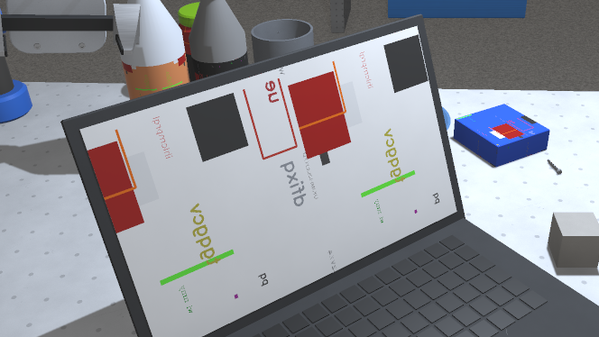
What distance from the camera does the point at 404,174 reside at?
0.60 metres

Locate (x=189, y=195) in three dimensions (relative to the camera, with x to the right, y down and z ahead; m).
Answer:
(-0.083, 0.020, 0.506)

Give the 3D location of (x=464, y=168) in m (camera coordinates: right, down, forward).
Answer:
(0.184, 0.000, 0.741)

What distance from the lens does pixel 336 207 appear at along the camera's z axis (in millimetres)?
571

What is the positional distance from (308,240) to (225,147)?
0.357ft

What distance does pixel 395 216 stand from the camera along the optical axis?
60.2 centimetres

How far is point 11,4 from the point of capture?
51.8 cm

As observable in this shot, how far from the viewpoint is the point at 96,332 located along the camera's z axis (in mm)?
561

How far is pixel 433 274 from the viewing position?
1.888 ft

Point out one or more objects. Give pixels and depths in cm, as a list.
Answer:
- laptop (327,244): 56.9 cm
- cube (575,240): 57.4 cm
- box (501,134): 74.4 cm

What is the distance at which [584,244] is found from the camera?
57.6cm

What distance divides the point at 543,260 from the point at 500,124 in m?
0.21

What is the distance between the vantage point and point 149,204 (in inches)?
19.37

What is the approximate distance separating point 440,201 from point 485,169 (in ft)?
0.44

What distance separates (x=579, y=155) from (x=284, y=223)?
391 mm
